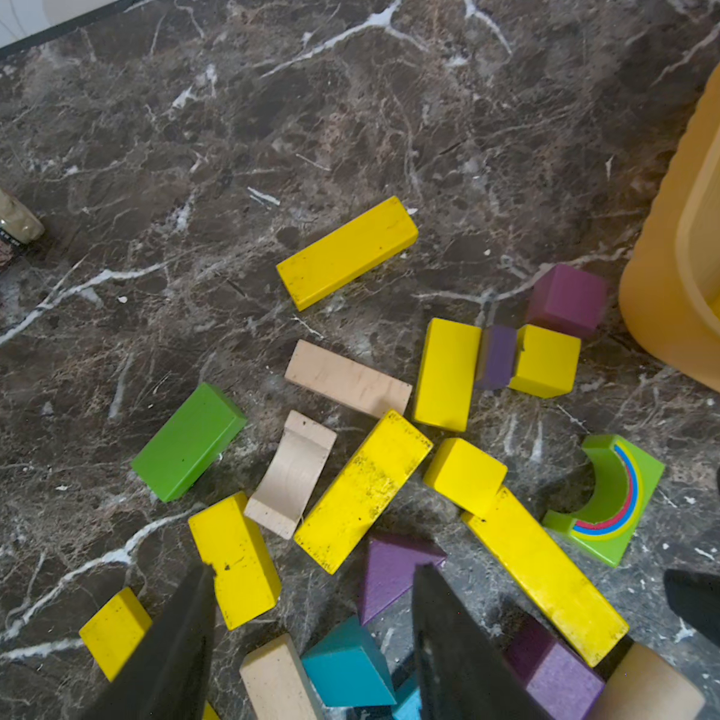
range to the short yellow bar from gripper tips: 14 centimeters
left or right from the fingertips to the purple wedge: right
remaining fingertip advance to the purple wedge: 8 centimeters
